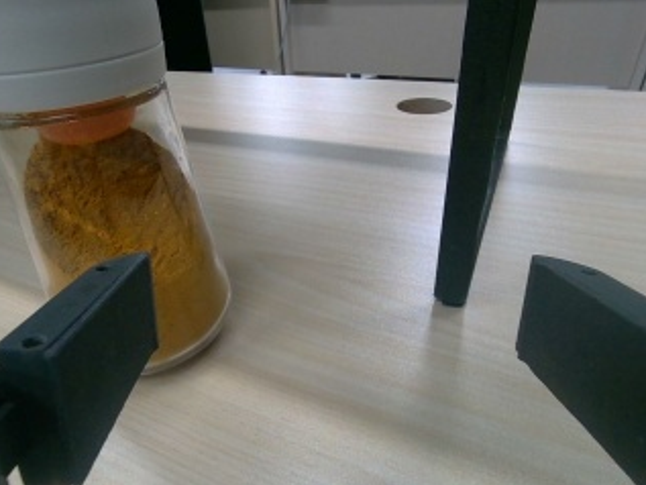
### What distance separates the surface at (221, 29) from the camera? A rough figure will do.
167 centimeters.

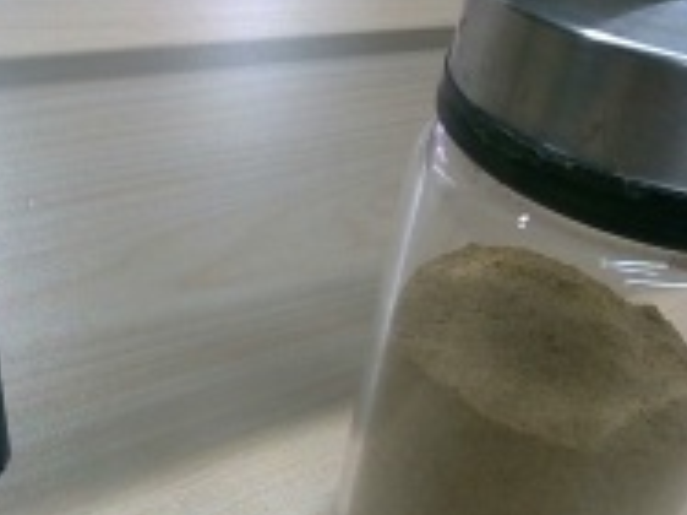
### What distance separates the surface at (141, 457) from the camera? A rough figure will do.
20 centimeters.

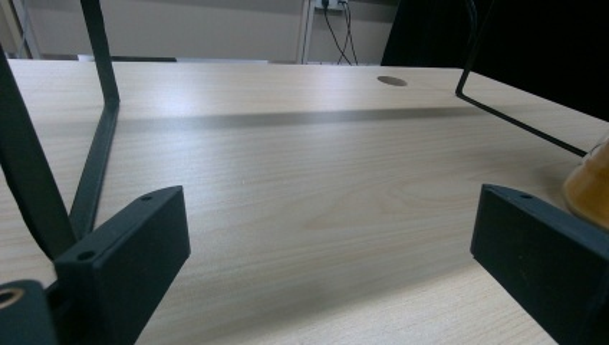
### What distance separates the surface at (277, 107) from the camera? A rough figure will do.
31 centimeters.

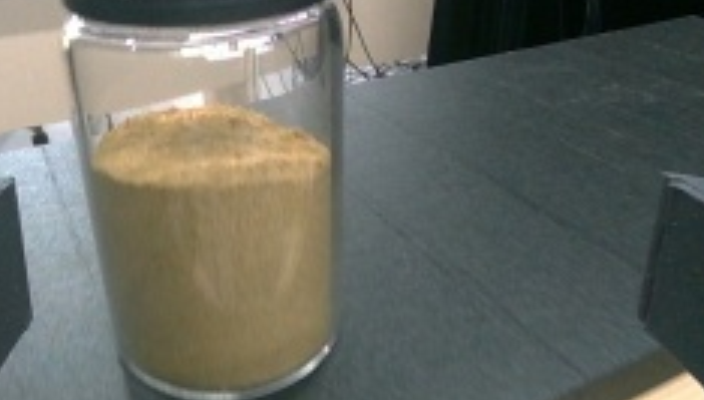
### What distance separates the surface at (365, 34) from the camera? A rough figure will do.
175 centimeters.

